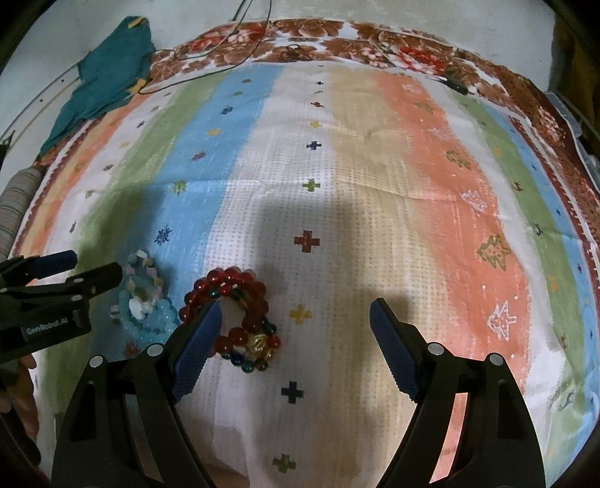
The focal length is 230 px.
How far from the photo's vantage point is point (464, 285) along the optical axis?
159 millimetres

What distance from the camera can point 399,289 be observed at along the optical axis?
162 millimetres

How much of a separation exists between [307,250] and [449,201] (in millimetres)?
158

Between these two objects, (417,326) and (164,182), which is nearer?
(417,326)

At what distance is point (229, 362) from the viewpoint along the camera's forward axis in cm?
14.3

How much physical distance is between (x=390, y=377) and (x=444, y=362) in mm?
87

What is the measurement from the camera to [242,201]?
20.7 cm

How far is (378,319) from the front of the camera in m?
0.104

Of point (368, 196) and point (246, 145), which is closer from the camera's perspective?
point (368, 196)

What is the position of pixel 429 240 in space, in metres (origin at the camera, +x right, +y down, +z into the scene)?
(0.113, -0.004, 0.179)

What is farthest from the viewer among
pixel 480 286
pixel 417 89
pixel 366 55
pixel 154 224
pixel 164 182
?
pixel 366 55

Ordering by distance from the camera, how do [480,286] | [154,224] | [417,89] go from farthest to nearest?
[417,89], [154,224], [480,286]

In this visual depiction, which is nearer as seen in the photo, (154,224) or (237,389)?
(237,389)

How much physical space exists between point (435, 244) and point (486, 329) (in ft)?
0.304

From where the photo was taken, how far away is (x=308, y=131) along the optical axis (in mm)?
256

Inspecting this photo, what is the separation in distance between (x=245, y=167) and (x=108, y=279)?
171mm

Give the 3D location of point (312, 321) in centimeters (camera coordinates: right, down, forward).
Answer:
(0.9, 5.3, 15.5)

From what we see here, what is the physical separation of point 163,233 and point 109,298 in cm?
8.9

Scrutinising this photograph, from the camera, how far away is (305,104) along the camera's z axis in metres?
0.296

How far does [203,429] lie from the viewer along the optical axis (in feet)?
0.383

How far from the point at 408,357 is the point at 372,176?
0.606 ft

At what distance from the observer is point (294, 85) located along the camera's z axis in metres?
0.336

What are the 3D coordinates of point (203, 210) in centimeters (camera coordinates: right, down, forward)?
(-9.2, -3.4, 20.7)
